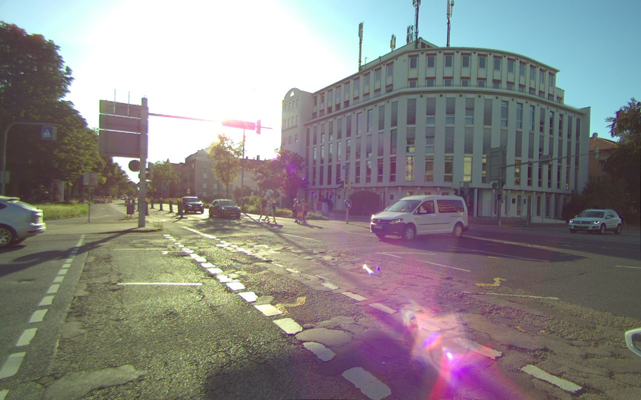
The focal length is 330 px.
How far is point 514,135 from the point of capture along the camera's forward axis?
43188 mm

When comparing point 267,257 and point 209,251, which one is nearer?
point 267,257

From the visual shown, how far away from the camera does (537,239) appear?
43.9 ft

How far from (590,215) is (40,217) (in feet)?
95.4

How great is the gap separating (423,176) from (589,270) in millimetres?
36554

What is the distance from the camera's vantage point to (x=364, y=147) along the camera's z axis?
48901mm

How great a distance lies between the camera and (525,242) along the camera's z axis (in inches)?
469

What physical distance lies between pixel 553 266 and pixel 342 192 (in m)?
45.8

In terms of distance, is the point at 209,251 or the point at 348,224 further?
the point at 348,224

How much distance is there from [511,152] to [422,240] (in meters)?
38.3

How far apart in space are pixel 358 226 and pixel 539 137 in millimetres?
40849

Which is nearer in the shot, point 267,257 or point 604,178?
point 267,257

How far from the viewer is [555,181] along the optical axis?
47.9 metres

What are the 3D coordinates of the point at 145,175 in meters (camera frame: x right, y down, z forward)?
(-9.18, -1.35, 16.96)

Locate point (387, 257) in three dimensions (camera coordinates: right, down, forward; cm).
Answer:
(164, 134, 833)

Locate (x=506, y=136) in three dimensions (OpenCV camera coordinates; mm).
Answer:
(23861, -8208, 42799)

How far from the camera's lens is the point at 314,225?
703 inches

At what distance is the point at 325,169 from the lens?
56.8 metres

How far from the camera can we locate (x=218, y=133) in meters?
42.5

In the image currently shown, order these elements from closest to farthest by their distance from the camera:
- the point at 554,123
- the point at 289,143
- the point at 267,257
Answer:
the point at 267,257 → the point at 554,123 → the point at 289,143

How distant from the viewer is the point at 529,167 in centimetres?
4465

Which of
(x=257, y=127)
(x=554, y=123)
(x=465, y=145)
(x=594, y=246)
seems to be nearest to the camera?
(x=594, y=246)

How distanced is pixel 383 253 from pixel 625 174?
173 ft
